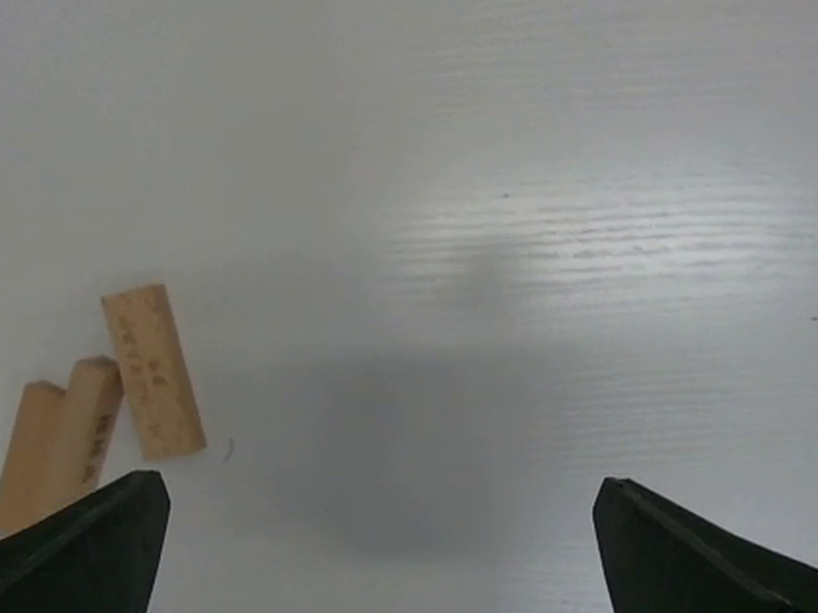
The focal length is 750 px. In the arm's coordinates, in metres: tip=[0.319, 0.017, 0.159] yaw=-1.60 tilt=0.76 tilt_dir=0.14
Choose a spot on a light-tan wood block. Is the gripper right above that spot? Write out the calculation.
Light-tan wood block: at (96, 390)
Spot straight below the gripper: (441, 391)
Gap right in the image ~ -0.143 m
Gap up in the image ~ 0.002 m
Image right, in the arm's axes = (cos(yaw), sin(yaw)) = (cos(-1.60), sin(-1.60)) = (-0.029, -1.000)
Image up, in the arm's axes = (-sin(yaw), cos(yaw)) = (1.000, -0.029)
Move = gap right * image right + gap up * image up = -0.143 * (-0.029, -1.000) + 0.002 * (1.000, -0.029) = (0.006, 0.143) m
New position = tip + move = (0.319, 0.017) + (0.006, 0.143) = (0.325, 0.160) m
Length of the move = sqrt(0.006**2 + 0.143**2) = 0.143 m
Lined up (within 0.02 m)? 0.143 >= 0.02, so no
